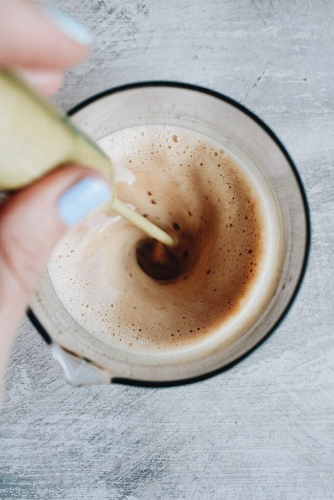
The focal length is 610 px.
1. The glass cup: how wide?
Approx. 9.5 centimetres
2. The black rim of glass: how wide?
Approx. 8.9 centimetres
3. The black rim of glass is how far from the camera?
Approx. 18.7 centimetres
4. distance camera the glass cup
Approx. 19.7 centimetres
